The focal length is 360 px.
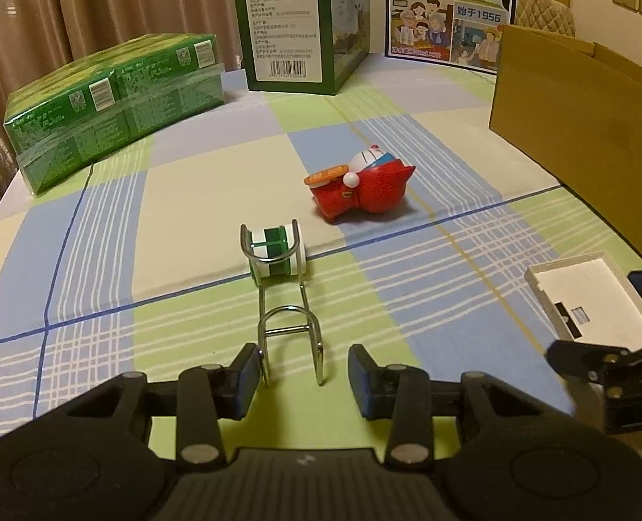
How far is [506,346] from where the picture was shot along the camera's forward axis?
17.6 cm

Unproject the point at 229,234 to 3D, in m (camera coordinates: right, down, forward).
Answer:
(-0.064, -0.018, 0.246)

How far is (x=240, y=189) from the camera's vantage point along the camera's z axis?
28.3 centimetres

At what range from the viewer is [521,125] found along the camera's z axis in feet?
1.028

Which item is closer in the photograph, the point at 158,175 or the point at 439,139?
the point at 158,175

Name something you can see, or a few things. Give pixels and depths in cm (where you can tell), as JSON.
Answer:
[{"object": "chrome wire holder", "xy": [290, 313]}, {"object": "small green-and-white bottle", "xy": [273, 250], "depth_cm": 20.1}]

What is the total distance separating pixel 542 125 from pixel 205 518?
37.9 centimetres

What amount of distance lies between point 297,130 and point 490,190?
19.9 cm

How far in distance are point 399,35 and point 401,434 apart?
645mm

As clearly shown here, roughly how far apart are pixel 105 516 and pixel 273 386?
133 millimetres

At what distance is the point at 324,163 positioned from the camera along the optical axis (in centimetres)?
30.8

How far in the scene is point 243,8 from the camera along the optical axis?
362 mm

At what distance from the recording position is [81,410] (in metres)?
0.069

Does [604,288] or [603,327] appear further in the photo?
[604,288]

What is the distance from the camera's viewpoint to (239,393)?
10.3cm

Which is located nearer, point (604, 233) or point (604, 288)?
point (604, 288)

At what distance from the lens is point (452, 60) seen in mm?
533

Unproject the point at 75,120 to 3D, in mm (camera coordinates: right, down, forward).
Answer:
(-253, -147, 289)
